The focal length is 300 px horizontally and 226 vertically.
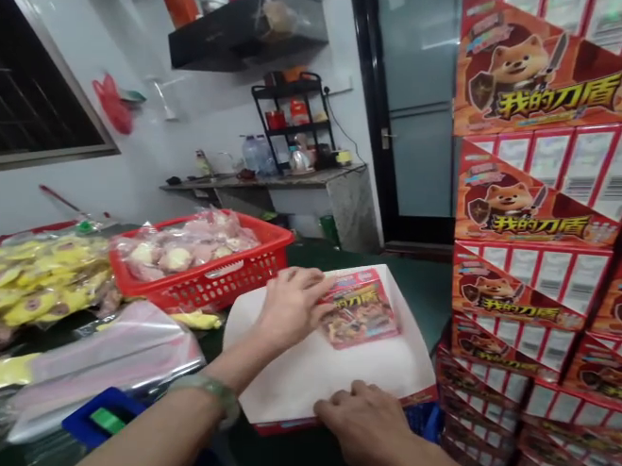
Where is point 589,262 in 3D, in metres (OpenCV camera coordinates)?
(0.296, 0.042, 0.303)

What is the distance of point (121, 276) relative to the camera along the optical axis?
0.53 metres

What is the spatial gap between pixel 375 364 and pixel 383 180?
179.4 centimetres

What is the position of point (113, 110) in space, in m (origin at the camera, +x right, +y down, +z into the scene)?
(-1.327, -1.091, 2.146)

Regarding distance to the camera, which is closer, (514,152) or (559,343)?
(514,152)

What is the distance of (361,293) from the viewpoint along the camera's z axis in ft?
1.20

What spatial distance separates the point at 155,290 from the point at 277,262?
0.753 feet

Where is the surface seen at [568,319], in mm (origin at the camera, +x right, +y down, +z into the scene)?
(318, 143, 347)

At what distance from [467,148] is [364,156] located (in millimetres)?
1659

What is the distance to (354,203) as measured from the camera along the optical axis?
1.86m

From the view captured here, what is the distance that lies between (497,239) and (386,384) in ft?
0.90

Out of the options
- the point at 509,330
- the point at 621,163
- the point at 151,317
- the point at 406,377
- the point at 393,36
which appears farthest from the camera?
the point at 393,36

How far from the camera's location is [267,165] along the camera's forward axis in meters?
2.16

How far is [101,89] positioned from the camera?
6.702 feet

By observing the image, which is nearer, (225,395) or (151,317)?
(225,395)

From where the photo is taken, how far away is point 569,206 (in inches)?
11.30

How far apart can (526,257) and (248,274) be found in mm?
462

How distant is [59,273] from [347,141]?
1.66 meters

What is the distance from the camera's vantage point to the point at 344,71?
5.424 ft

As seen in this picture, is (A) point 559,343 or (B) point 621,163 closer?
(B) point 621,163

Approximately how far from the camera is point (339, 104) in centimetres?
177.3

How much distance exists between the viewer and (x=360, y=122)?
1.78 m

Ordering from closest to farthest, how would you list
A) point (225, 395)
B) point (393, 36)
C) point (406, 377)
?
point (225, 395) → point (406, 377) → point (393, 36)
